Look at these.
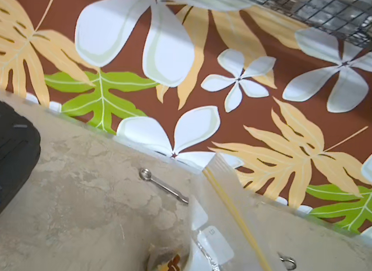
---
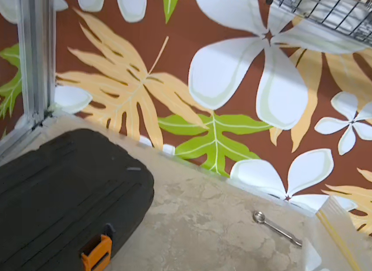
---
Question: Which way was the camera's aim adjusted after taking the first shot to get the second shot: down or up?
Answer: up

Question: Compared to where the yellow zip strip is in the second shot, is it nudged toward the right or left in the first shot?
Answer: left

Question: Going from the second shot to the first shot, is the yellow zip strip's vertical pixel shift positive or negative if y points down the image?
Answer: negative

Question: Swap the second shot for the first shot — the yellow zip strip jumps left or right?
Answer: left

